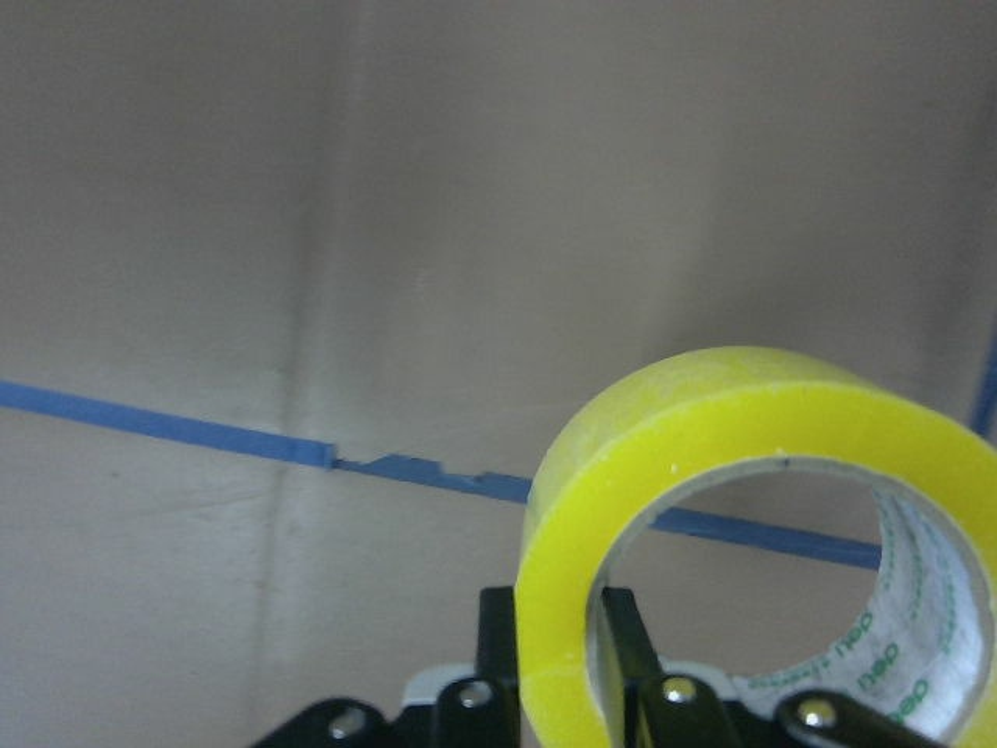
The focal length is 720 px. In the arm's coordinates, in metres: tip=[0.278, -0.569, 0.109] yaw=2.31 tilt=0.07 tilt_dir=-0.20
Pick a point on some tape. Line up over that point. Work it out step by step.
Tape: at (701, 419)
Where the gripper would land: (556, 639)
Error right in the image ≈ 0.027 m
Error up in the image ≈ 0.053 m
Image right, in the arm's axes = (cos(yaw), sin(yaw)) = (cos(2.31), sin(2.31)) = (-0.674, 0.739)
Image up, in the arm's axes = (-sin(yaw), cos(yaw)) = (-0.739, -0.674)
Move = error right × image right + error up × image up = 0.027 × (-0.674, 0.739) + 0.053 × (-0.739, -0.674) = (-0.057, -0.016) m
Goal = tip + move = (0.278, -0.569) + (-0.057, -0.016) = (0.221, -0.585) m
Length of the move = √((-0.057)² + (-0.016)²) = 0.059 m
Lined up already (within 0.02 m)? 0.059 ≥ 0.02, so no
